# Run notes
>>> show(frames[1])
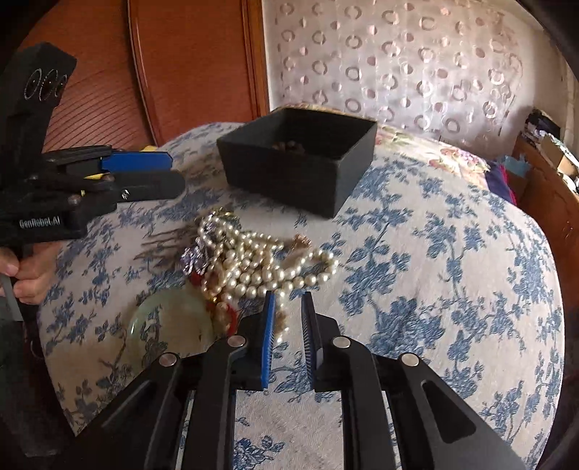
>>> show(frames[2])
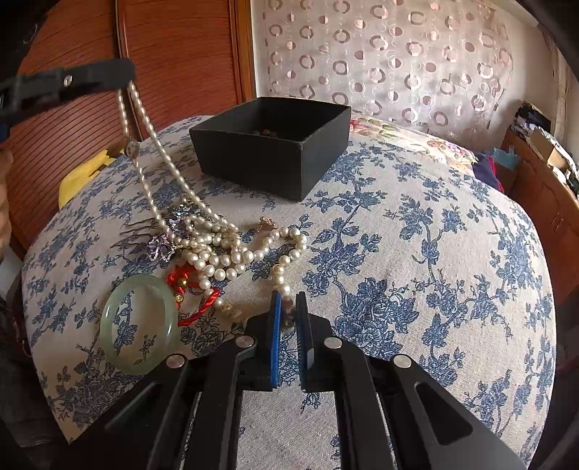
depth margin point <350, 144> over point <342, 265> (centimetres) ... 11.8
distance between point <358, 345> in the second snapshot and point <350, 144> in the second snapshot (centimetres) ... 24.7
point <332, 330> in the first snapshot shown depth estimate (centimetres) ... 8.7
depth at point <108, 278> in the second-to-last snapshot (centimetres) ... 16.3
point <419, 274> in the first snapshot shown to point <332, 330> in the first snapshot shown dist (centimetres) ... 10.1
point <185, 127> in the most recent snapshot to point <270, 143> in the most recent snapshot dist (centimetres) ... 32.6
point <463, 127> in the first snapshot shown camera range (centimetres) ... 128.2
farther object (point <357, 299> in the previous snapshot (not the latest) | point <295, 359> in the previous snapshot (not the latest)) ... point <357, 299> in the previous snapshot (not the latest)
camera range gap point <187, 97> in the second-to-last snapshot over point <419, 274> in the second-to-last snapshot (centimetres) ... 65.7
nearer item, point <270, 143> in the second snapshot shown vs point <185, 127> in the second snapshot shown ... point <270, 143> in the second snapshot shown
